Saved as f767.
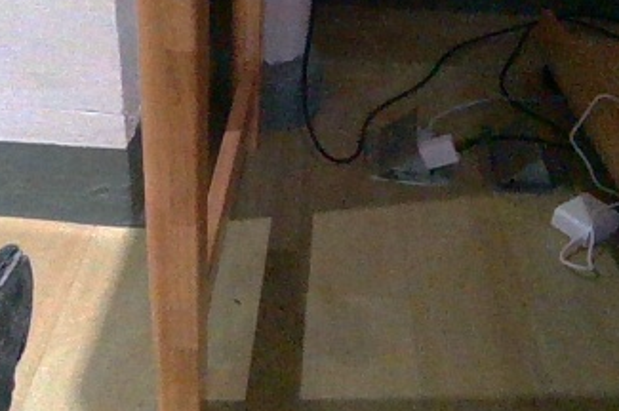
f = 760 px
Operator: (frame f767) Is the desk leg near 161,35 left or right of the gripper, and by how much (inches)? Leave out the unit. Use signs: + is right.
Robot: -2.7
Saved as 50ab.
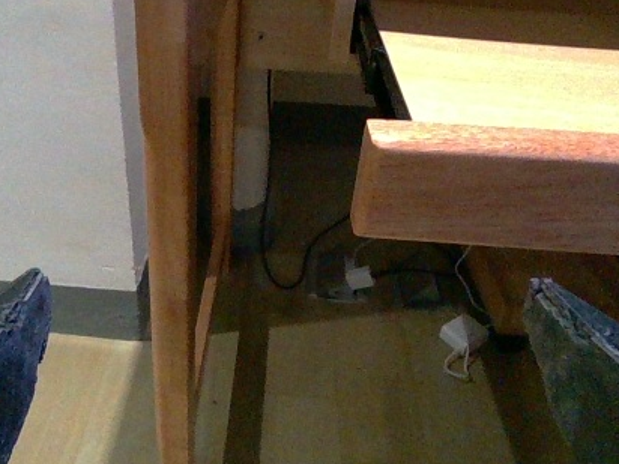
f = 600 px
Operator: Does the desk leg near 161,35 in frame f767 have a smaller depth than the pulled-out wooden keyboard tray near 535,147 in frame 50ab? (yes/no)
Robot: No.
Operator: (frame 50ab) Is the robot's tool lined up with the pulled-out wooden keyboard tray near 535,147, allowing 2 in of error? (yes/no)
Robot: No.
